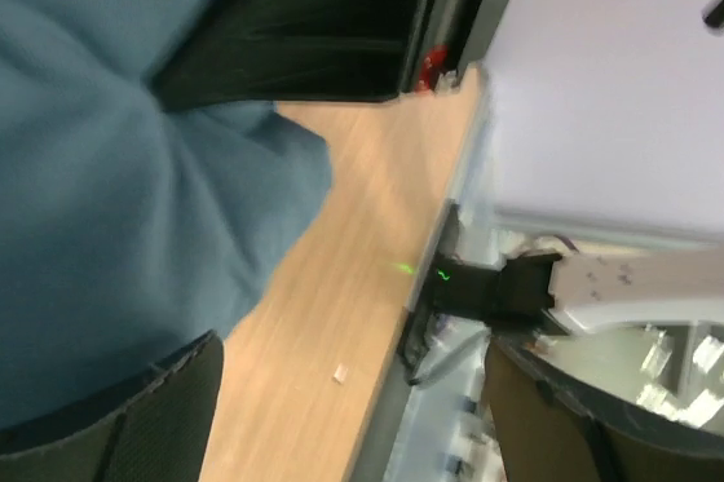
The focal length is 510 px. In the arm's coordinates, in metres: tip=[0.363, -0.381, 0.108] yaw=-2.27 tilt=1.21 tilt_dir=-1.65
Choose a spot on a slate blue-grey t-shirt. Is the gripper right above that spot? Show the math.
Slate blue-grey t-shirt: at (124, 229)
Where the gripper would land: (217, 313)
Error right in the image ≈ -0.026 m
Error up in the image ≈ 0.033 m
Image right, in the arm's axes = (cos(yaw), sin(yaw)) = (cos(-2.27), sin(-2.27)) = (-0.644, -0.765)
Image up, in the arm's axes = (-sin(yaw), cos(yaw)) = (0.765, -0.644)
Move = error right × image right + error up × image up = -0.026 × (-0.644, -0.765) + 0.033 × (0.765, -0.644) = (0.042, -0.001) m
Target = tip + move = (0.363, -0.381) + (0.042, -0.001) = (0.405, -0.382) m
Length of the move = √(0.042² + (-0.001)²) = 0.042 m
Lined up (within 0.02 m)? 0.042 ≥ 0.02, so no
